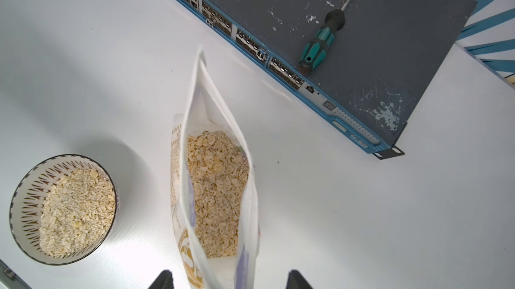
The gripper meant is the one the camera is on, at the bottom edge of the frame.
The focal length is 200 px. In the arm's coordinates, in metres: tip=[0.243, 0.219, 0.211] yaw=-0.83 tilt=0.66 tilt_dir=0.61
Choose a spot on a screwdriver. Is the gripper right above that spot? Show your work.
Screwdriver: pixel (316, 46)
Spot straight below the gripper: (215, 232)
Error right in the image ~ 0.123 m
Error up in the image ~ 0.223 m
Image right, in the arm's axes = (cos(yaw), sin(yaw)) = (cos(-0.83), sin(-0.83)) = (0.675, -0.738)
Image up, in the arm's axes = (-sin(yaw), cos(yaw)) = (0.738, 0.675)
Move = error right * image right + error up * image up = 0.123 * (0.675, -0.738) + 0.223 * (0.738, 0.675) = (0.248, 0.060) m
Goal = tip + move = (0.243, 0.219) + (0.248, 0.060) = (0.491, 0.279) m
Distance to move = sqrt(0.248**2 + 0.060**2) = 0.255 m
Lined up (within 0.02 m)? 0.255 >= 0.02, so no
